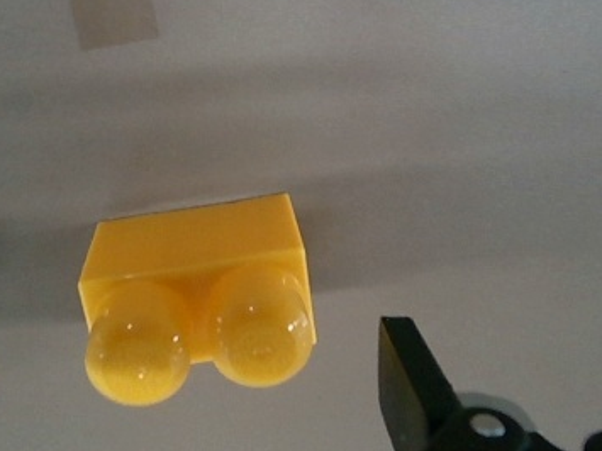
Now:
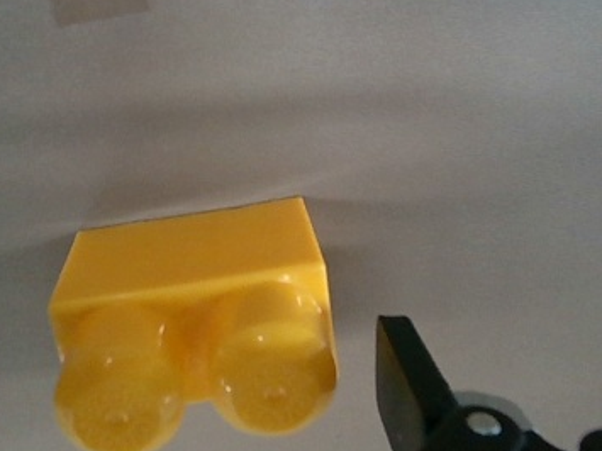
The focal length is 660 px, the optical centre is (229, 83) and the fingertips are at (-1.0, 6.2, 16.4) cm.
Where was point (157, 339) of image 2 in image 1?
[167, 309]
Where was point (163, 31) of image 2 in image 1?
[171, 54]
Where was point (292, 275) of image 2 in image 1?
[277, 258]
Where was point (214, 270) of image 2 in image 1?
[213, 254]
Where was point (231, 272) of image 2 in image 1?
[227, 255]
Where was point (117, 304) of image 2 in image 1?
[134, 281]
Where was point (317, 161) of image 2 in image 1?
[301, 160]
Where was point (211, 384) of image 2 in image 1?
[211, 344]
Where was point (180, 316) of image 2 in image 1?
[186, 290]
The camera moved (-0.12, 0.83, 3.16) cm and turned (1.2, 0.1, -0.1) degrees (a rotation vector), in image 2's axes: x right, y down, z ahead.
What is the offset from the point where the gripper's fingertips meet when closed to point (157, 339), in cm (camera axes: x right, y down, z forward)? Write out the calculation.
Match in image 1: (167, 309)
Lens distortion: small
Corrected for the turn = (167, 309) rotated by (-1.2, -0.1, 0.1) degrees = (165, 324)
Shift in y = 324 − 339 = -15 px
Pixels from centre = 324 − 83 = 241 px
Depth = (focal length × move down − pixels from centre × move ahead) ÷ shift = (660 × 0.83 − 241 × 3.16) ÷ (-15) = (547.8 − 761.56) ÷ (-15) = -213.76 ÷ (-15) = 14.3 cm
Right of the camera = (x − centre x) × depth ÷ focal length = (157 − 229) × 14.3 ÷ 660 = -1.6 cm
Down from the camera = (y − centre y) × depth ÷ focal length = (339 − 83) × 14.3 ÷ 660 = 5.5 cm
Offset = (right, down, depth) − fingertips = (-1.6, 5.5, 14.3) − (-1.0, 6.2, 16.4) = (-0.6, -0.7, -2.1) cm
Between the fingers? yes
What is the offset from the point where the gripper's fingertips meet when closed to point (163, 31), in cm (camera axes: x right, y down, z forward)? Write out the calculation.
Match in image 1: (171, 54)
Lens distortion: small
Corrected for the turn = (171, 54) rotated by (-1.2, -0.1, 0.1) degrees = (170, 68)
Shift in y = 68 − 31 = 37 px
Pixels from centre = 68 − 83 = -15 px
Depth = (focal length × move down − pixels from centre × move ahead) ÷ shift = (660 × 0.83 − (-15) × 3.16) ÷ 37 = (547.8 − (-47.4)) ÷ 37 = 595.2 ÷ 37 = 16.1 cm
Right of the camera = (x − centre x) × depth ÷ focal length = (163 − 229) × 16.1 ÷ 660 = -1.6 cm
Down from the camera = (y − centre y) × depth ÷ focal length = (31 − 83) × 16.1 ÷ 660 = -1.3 cm
Offset = (right, down, depth) − fingertips = (-1.6, -1.3, 16.1) − (-1.0, 6.2, 16.4) = (-0.6, -7.5, -0.3) cm
Between the fingers? no
